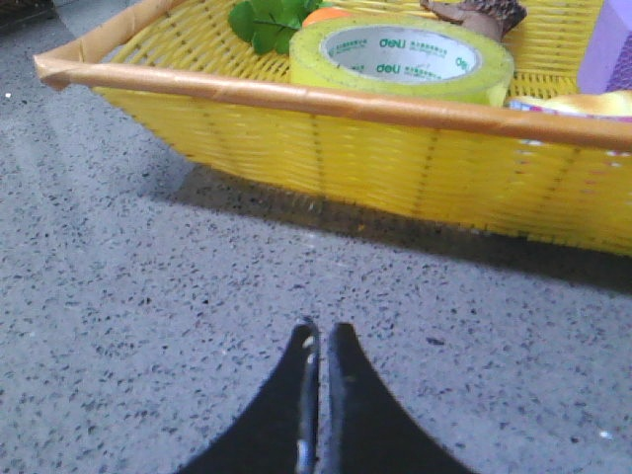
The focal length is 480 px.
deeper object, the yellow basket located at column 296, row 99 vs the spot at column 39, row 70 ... spot at column 39, row 70
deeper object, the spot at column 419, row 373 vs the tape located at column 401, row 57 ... tape located at column 401, row 57
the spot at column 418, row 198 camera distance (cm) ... 20.9
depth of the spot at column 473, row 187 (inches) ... 7.5
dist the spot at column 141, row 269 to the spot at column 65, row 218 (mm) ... 54
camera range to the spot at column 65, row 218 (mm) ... 223
